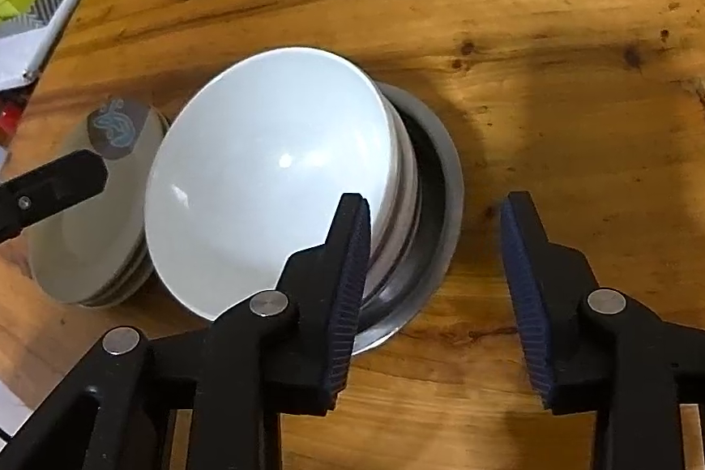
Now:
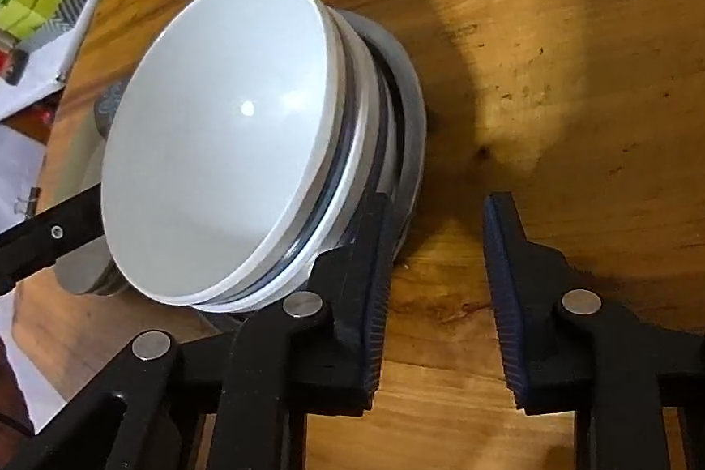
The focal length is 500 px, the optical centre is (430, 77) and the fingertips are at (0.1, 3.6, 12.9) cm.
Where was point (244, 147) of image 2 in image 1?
[276, 192]
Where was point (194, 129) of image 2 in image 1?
[234, 172]
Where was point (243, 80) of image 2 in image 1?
[284, 137]
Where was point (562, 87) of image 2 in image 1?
[558, 166]
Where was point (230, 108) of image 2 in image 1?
[269, 159]
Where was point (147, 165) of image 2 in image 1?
[185, 194]
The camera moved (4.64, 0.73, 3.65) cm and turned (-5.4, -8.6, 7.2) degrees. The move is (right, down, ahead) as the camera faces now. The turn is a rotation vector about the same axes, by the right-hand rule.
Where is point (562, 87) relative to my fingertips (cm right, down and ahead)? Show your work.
Same point in image 1: (558, 166)
Lens distortion: small
With the camera's turn undone = (558, 166) rotated by (5.4, 8.6, -7.2) degrees = (648, 99)
Disparity in x = 648 - 562 = 86 px
Pixels from centre = 648 - 430 = 218 px
Depth = (focal length × move right - pixels from centre × move ahead) / disparity = (500 × 4.64 - 218 × 3.65) / 86 = (2320 - 795.7) / 86 = 1524.3 / 86 = 17.7 cm
Right of the camera = (x - centre x) × depth / focal length = (562 - 430) × 17.7 / 500 = 4.7 cm
Down from the camera = (y - centre y) × depth / focal length = (87 - 77) × 17.7 / 500 = 0.4 cm
From the fingertips = (right, down, depth) - fingertips = (4.7, 0.4, 17.7) - (0.1, 3.6, 12.9) = (4.6, -3.2, 4.8) cm
Would the fingertips close on that exact spot? no
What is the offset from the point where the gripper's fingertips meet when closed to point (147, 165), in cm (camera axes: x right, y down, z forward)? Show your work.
Same point in image 1: (185, 194)
Lens distortion: too large to triangulate
Depth by eye ≈ 16.8 cm
Right of the camera ≈ -10.9 cm
Down from the camera ≈ 3.4 cm
From the fingertips = (right, down, depth) - fingertips = (-10.9, 3.4, 16.8) - (0.1, 3.6, 12.9) = (-11.0, -0.2, 3.9) cm
Would the fingertips close on that exact spot? no
